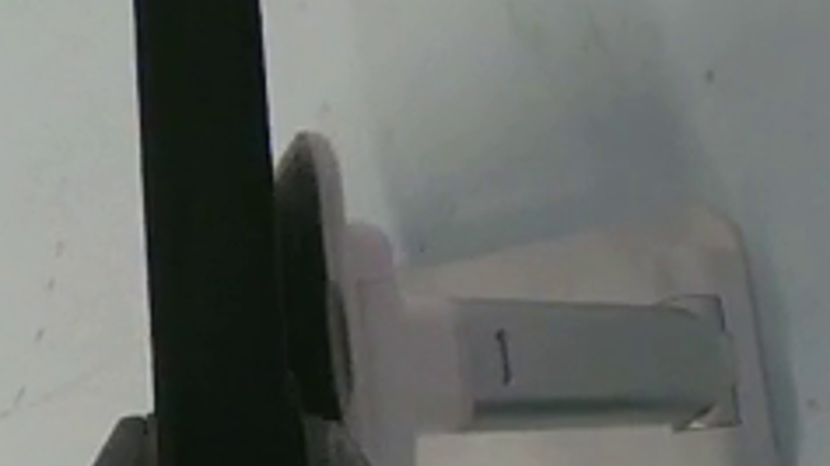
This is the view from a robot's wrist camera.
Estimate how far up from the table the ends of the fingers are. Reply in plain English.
I'd estimate 6.0 inches.
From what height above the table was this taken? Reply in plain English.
The camera is at 10.5 inches.
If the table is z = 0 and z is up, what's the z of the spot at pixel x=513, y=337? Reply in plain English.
Its height is 2.8 inches.
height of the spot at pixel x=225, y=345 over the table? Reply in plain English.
It's 6.9 inches up.
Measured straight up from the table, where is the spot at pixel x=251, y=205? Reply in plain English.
It's 6.8 inches up.
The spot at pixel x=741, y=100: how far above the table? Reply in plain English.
Its height is 0.0 inches.
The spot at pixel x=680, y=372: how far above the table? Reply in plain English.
It's 1.3 inches up.
